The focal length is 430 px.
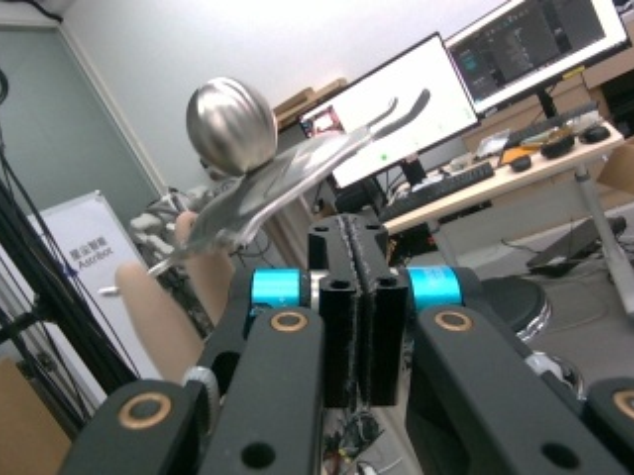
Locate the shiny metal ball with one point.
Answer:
[232, 125]

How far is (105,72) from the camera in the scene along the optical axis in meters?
3.28

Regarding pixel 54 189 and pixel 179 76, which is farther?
pixel 179 76

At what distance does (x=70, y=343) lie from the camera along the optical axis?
1.36m

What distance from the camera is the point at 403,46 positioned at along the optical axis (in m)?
2.61

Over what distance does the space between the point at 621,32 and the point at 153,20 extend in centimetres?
286.0

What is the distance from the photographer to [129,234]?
2717 mm

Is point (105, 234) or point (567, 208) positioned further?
point (105, 234)

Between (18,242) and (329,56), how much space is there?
2.16 metres

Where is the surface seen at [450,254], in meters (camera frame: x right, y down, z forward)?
(0.565, 0.072, 1.853)

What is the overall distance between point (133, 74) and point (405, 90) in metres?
2.47

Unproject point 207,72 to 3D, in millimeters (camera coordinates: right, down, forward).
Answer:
(-791, -1187, 3049)

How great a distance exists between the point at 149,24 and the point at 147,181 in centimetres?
115.6

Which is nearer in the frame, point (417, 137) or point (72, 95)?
point (417, 137)

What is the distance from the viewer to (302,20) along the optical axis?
2743 millimetres

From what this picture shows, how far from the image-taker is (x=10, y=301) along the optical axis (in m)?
1.24

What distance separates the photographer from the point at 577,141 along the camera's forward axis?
1293 mm

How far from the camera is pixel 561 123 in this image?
1450 mm
